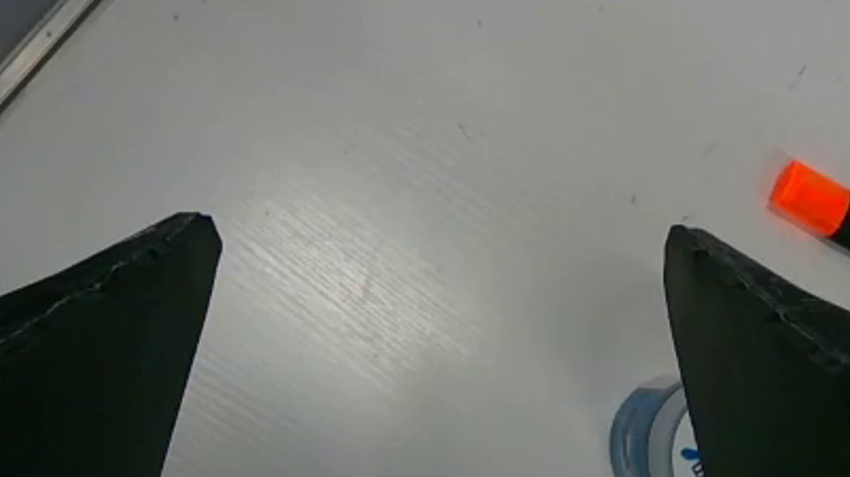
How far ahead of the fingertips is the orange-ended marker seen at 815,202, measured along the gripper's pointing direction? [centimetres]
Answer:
15.3 cm
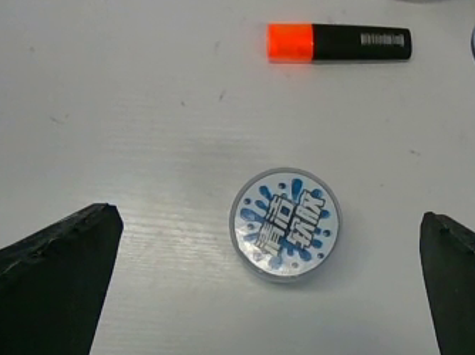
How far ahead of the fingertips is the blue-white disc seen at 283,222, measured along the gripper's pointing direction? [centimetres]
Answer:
8.9 cm
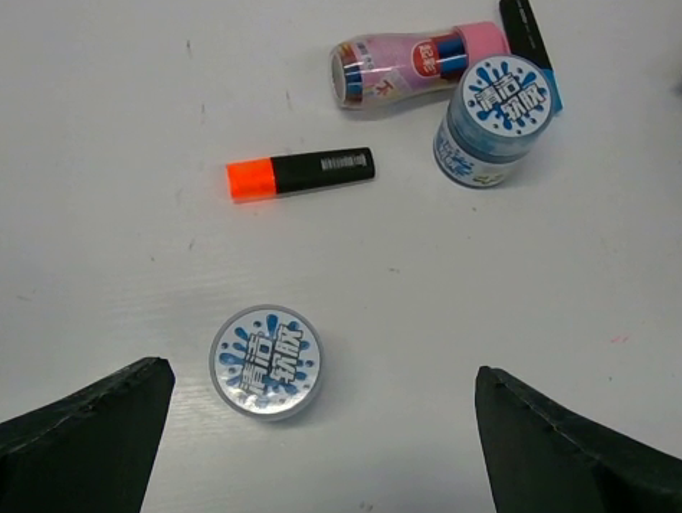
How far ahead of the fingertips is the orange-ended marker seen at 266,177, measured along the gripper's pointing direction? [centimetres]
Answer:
23.7 cm
